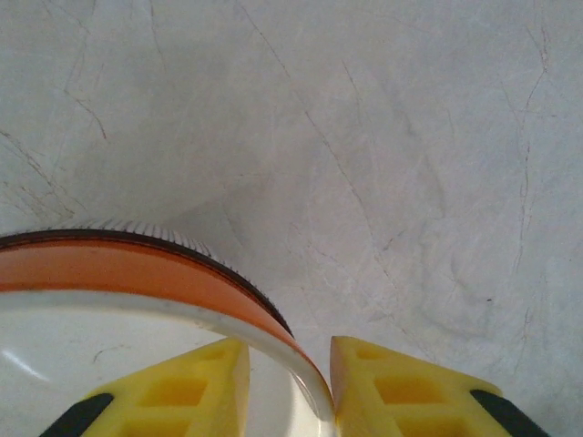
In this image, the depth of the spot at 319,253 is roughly 0.16 m.
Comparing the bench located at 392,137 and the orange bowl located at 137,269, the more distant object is the bench.
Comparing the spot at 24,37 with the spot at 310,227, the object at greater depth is the spot at 310,227.
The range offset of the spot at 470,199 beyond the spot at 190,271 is 0.11 m.
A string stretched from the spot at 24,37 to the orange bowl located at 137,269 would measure 0.10 m.
